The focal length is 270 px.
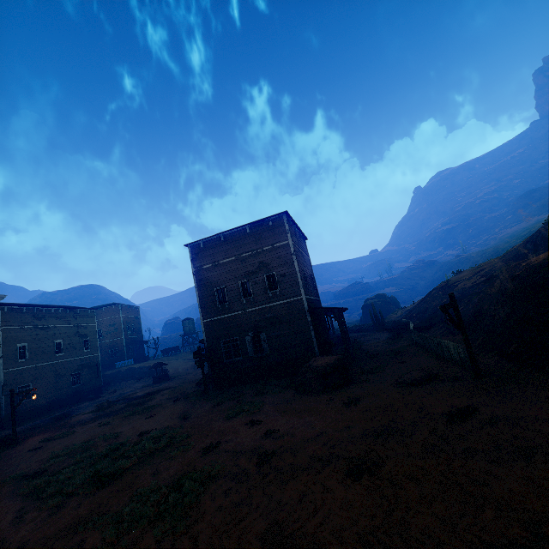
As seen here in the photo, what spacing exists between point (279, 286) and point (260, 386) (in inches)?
260

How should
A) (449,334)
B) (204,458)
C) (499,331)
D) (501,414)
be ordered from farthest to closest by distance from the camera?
(449,334), (499,331), (204,458), (501,414)

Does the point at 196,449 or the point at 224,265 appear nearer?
the point at 196,449

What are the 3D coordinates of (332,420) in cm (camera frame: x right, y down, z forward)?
(197, 497, 932)

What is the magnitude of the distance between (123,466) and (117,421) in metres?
9.38

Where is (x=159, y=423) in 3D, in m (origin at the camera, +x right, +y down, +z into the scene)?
(-6.08, 7.84, 14.46)

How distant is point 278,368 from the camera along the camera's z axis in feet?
61.1

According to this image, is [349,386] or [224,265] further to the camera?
[224,265]

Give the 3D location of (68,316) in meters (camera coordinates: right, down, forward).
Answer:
(-25.08, 5.16, 33.38)

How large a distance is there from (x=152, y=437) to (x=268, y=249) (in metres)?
12.7

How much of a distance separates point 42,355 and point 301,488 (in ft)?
113

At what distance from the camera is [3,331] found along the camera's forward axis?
26.0 m

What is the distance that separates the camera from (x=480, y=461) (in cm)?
554

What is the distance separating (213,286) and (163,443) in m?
11.3

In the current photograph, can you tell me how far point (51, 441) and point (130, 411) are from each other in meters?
4.29

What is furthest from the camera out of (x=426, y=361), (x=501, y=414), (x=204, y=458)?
(x=426, y=361)

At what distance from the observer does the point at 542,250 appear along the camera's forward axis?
21859mm

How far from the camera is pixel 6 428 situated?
2417cm

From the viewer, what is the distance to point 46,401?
1118 inches

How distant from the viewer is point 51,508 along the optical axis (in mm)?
7820

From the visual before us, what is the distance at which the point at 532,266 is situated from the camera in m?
12.1

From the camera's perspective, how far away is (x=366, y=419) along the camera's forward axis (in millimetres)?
8805

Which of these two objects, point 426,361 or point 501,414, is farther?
point 426,361
